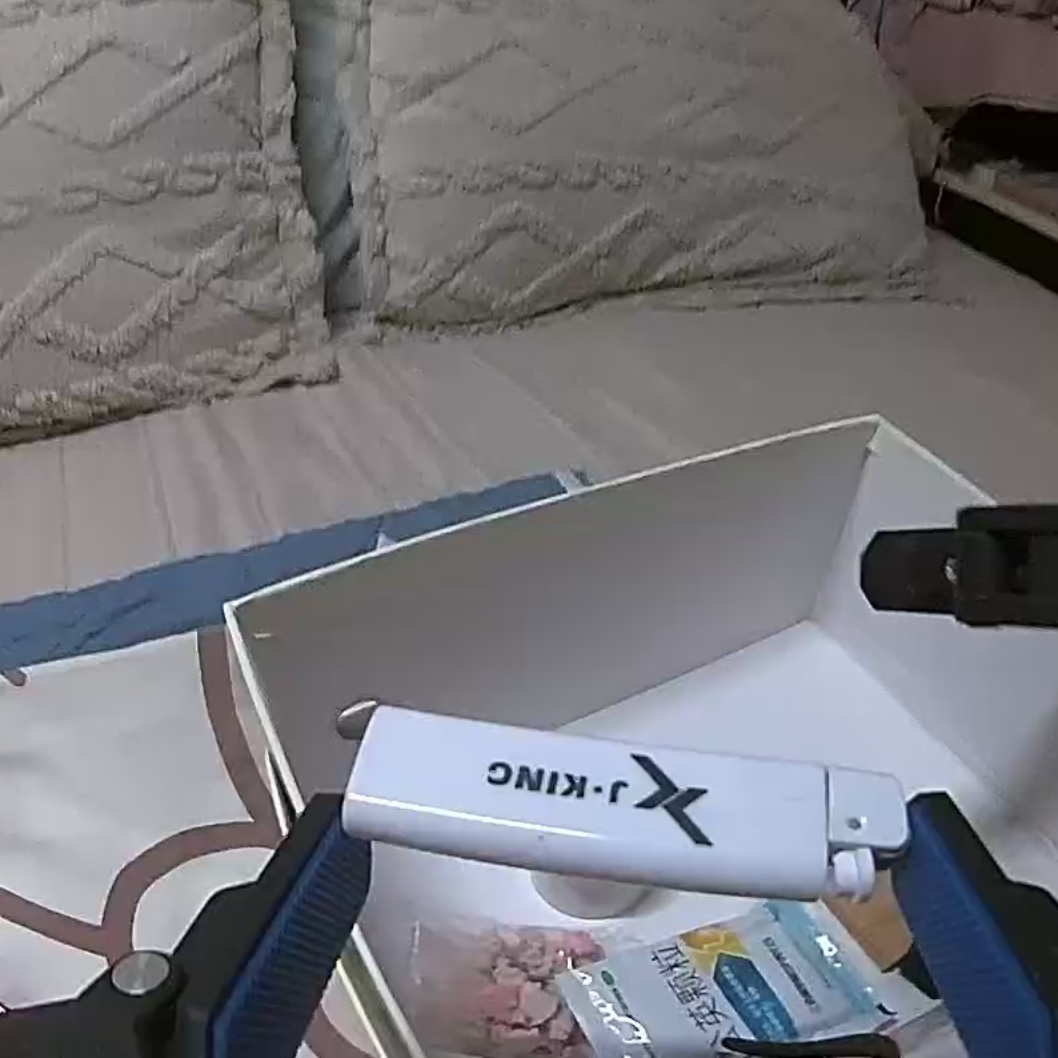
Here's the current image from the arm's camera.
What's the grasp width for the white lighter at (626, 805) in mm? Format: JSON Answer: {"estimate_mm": 18}
